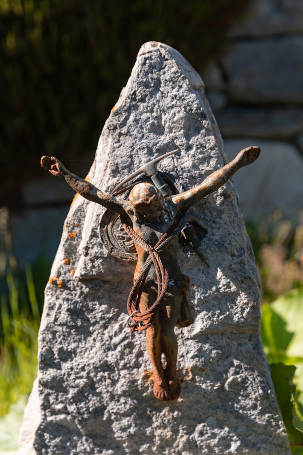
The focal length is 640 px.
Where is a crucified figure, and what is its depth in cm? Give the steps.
Pixel: (152, 230)
Opposite edges: (150, 185), (170, 399)
Size in pixels = sqrt((170 - 150)^2 + (399 - 185)^2) = 215 px
True size: about 19.9 cm
Depth = focal length * true size / size in pixels = 640 * 19.9 / 215 = 59.2 cm
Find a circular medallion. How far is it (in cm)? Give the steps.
Pixel: (116, 237)
Opposite edges: (103, 213), (129, 260)
Size in pixels = sqrt((129 - 103)^2 + (260 - 213)^2) = 54 px
True size: about 5.3 cm
Depth = focal length * true size / size in pixels = 640 * 5.3 / 54 = 62.8 cm
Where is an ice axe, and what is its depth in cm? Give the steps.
Pixel: (151, 174)
Opposite edges: (113, 190), (178, 151)
Size in pixels = sqrt((178 - 113)^2 + (190 - 151)^2) = 76 px
True size: about 7.2 cm
Depth = focal length * true size / size in pixels = 640 * 7.2 / 76 = 60.6 cm
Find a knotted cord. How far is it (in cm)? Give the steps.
Pixel: (155, 260)
Opposite edges: (138, 329), (169, 173)
Size in pixels = sqrt((169 - 138)^2 + (329 - 173)^2) = 159 px
True size: about 14.3 cm
Depth = focal length * true size / size in pixels = 640 * 14.3 / 159 = 57.6 cm
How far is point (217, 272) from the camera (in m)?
0.630
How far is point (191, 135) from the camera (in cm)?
62.5
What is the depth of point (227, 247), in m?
0.625
